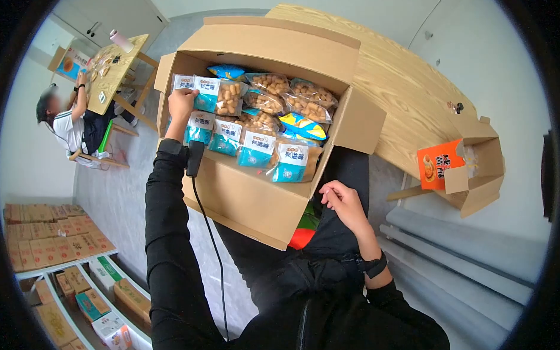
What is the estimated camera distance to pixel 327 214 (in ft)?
1.511

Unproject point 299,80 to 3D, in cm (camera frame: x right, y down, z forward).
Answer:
(5.3, -24.9, 43.2)

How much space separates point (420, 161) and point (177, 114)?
0.698 m

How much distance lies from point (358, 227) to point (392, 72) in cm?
60.0

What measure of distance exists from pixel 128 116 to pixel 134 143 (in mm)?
311

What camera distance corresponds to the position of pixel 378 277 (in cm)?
28.8

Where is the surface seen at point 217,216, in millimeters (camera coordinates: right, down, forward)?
(-142, 93, 387)

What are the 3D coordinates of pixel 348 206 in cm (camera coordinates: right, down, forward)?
(12.4, 5.8, 31.3)

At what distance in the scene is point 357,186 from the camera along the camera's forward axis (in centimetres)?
42.0

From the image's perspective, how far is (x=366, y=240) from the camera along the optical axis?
0.301m

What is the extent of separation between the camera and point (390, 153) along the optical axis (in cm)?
51.9

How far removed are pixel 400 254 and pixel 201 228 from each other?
49.79 inches

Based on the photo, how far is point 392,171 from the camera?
113.4cm

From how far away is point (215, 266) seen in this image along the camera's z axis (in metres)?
1.213

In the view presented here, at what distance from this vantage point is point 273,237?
0.377m

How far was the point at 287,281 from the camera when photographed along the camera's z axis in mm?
339
